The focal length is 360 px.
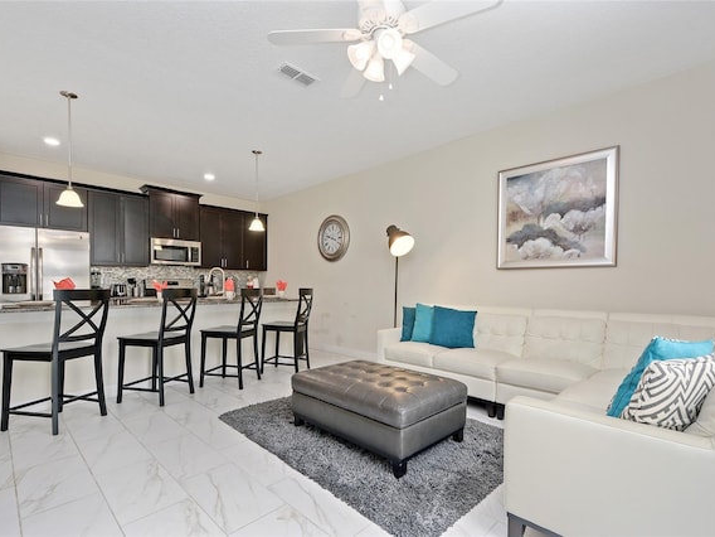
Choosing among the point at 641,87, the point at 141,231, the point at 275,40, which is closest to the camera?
the point at 275,40

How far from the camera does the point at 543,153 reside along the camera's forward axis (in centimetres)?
340

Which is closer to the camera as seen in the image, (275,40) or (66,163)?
(275,40)

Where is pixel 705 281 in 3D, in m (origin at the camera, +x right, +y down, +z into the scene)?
(2.59, 0.10, 2.57)

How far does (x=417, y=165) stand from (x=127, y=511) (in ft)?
13.6

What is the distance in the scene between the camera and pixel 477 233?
12.7 feet

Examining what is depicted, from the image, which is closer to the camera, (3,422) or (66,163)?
(3,422)

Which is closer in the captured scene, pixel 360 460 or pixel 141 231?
pixel 360 460

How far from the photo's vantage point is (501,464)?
2.11 m

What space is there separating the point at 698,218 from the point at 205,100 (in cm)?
411

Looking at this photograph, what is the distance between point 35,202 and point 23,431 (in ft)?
11.0

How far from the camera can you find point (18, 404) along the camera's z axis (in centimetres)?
300

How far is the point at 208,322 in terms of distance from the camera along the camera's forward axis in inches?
164

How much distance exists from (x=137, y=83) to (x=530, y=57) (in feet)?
10.0

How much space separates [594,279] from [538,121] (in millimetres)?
1606

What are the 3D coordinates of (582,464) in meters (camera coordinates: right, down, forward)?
(0.82, 0.71, 1.28)

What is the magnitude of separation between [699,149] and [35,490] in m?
4.74

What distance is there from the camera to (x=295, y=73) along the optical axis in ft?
9.18

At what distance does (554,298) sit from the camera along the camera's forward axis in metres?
3.33

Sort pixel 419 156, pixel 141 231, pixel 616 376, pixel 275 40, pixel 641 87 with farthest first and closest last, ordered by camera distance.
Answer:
1. pixel 141 231
2. pixel 419 156
3. pixel 641 87
4. pixel 616 376
5. pixel 275 40

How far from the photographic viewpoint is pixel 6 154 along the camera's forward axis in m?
4.67

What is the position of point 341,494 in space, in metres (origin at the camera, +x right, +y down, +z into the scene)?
(-0.08, 1.17, 1.85)

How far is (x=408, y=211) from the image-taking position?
15.0 feet
